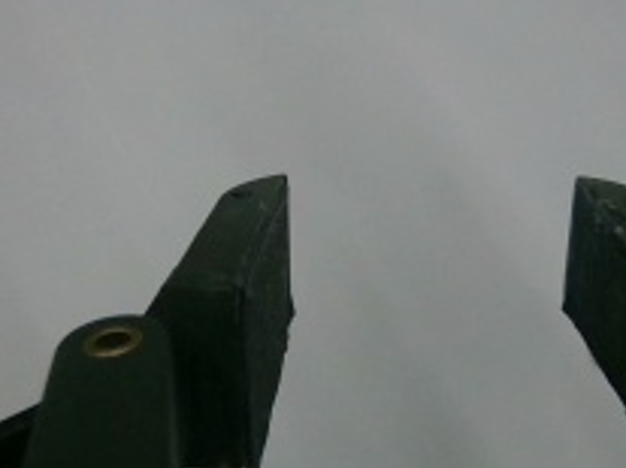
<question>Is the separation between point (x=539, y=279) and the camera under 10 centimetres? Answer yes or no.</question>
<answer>no</answer>
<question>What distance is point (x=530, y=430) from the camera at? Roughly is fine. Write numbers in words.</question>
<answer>twenty-one centimetres</answer>
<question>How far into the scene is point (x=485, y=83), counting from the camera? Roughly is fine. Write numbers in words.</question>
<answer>twenty-six centimetres</answer>
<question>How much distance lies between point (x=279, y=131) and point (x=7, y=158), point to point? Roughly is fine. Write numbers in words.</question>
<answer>nine centimetres</answer>
